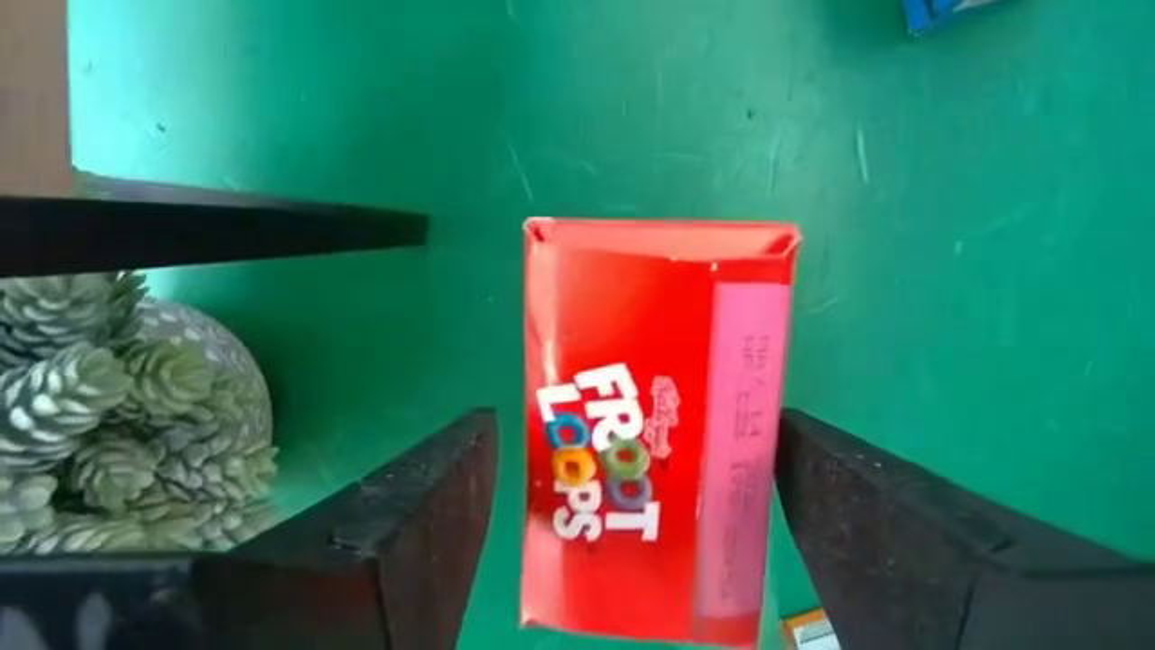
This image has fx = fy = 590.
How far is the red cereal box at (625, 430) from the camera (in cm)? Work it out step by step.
Actual size ≈ 4.2 cm
Opposite edges: (527, 429), (776, 434)
Size in pixels = √((776 − 527)² + (434 − 429)²) = 249 px
Depth = focal length × actual size ÷ size in pixels = 590 × 4.2 ÷ 249 = 10.0 cm
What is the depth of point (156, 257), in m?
0.098
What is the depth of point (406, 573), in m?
0.066
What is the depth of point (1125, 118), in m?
0.183
